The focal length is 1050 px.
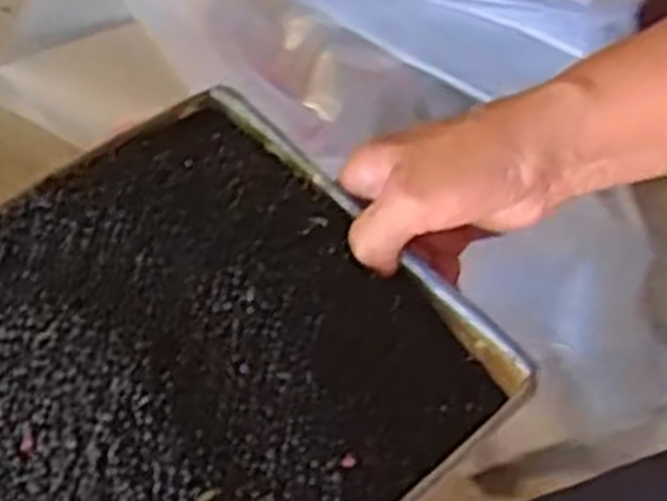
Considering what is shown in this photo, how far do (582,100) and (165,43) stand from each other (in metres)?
0.98

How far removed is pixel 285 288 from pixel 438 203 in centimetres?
7.3

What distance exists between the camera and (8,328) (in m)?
0.43

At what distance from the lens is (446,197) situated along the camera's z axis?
1.456 ft

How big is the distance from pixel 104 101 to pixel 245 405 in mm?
1027

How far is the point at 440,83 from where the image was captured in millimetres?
1355

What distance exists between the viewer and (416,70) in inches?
53.37

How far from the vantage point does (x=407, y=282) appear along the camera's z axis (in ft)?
1.55

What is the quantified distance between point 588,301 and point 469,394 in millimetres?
871

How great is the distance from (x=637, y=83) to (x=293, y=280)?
0.518ft

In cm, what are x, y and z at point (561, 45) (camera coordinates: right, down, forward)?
(28.0, -25.2, 135.6)

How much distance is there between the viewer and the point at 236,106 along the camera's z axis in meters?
0.50

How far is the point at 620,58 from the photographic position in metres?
0.43

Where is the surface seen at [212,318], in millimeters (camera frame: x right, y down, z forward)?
(-51, 28, 436)

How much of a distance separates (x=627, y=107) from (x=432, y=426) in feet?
0.49

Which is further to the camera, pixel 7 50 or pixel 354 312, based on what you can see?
pixel 7 50

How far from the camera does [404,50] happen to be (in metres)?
1.36

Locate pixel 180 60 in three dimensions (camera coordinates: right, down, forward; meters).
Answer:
(-0.193, -0.237, 1.333)

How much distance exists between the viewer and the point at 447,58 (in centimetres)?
135.6
